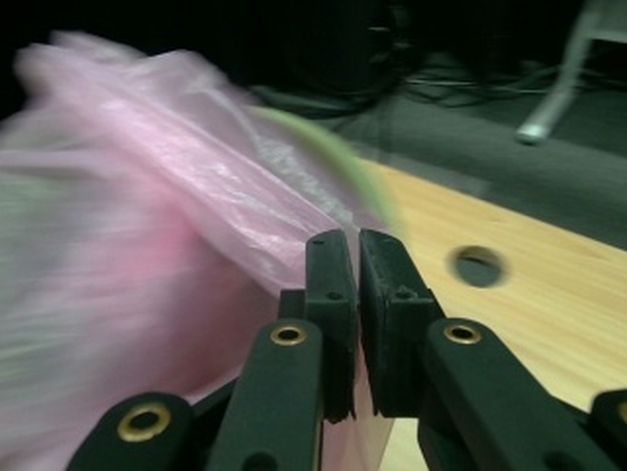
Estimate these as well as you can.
Question: What is the depth value of the point at (608, 130)? Tell me briefly.
Answer: Its depth is about 1.54 m.

Question: The point at (551, 150) to the point at (420, 320), how far? Tell me briefly.
Answer: My estimate is 1.68 m.

Question: Out of the point at (343, 46) and the point at (420, 320), which is closer in? Tell me briefly.
Answer: Looks like the point at (420, 320).

Question: Work out how far the point at (563, 73) is from the camera's viewpoint. Tell me briefly.
Answer: Somewhere near 1.62 m.

Question: From the camera, how far is the point at (516, 85)? Tell me briefly.
Answer: 1.78 m or so.

Question: What's the camera's distance to the point at (551, 150)? Tell me briefly.
Answer: Around 1.50 m.

Question: distance camera the point at (341, 38)
Tell me briefly.
Answer: The point at (341, 38) sits about 1.55 m away.

Question: How far off is the point at (516, 85) from the point at (343, 46)? Tell me briefly.
Answer: They're about 0.77 m apart.

